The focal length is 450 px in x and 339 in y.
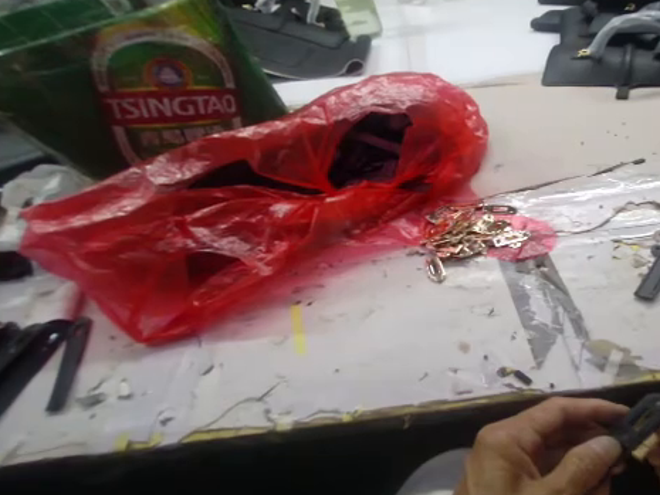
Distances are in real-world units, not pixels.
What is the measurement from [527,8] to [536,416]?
4.131ft

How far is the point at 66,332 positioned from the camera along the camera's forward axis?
1.889 ft

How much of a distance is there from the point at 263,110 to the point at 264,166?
0.911 feet

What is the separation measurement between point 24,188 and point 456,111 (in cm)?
63.2

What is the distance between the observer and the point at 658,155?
476 millimetres

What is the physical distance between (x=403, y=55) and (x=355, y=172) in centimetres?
54.6

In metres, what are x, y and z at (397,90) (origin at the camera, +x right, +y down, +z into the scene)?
(0.072, -0.230, 0.486)

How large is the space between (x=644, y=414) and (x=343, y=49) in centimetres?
111.8

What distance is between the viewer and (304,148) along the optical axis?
484 mm

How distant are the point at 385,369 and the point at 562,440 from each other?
0.590ft

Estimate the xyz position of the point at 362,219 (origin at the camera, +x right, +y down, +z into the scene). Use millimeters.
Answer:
(38, -43, 516)

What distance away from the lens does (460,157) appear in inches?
20.81

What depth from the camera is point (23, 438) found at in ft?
1.593

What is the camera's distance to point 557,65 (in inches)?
27.20

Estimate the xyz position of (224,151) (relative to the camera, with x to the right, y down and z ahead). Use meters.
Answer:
(-0.101, -0.133, 0.516)

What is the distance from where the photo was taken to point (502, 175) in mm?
554

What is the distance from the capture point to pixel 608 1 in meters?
0.672

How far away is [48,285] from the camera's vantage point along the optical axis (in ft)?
2.121
